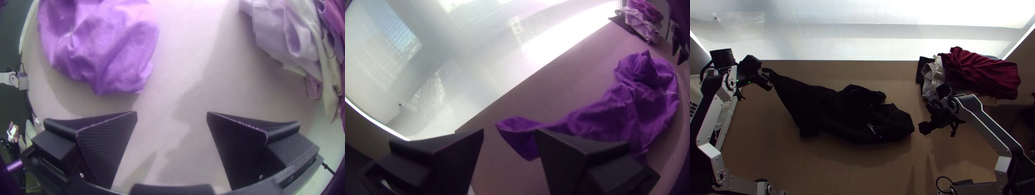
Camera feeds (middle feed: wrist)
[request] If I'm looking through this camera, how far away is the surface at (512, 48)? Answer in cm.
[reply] Looks like 45.2 cm.
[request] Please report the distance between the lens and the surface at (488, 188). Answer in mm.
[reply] Approximately 269 mm.
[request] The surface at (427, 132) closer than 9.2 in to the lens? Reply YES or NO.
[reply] NO
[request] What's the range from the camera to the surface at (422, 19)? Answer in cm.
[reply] Approximately 25.0 cm.
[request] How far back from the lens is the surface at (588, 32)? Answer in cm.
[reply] Somewhere near 40.6 cm.
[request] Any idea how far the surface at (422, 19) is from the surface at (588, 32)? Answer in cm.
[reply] Just about 63.5 cm.
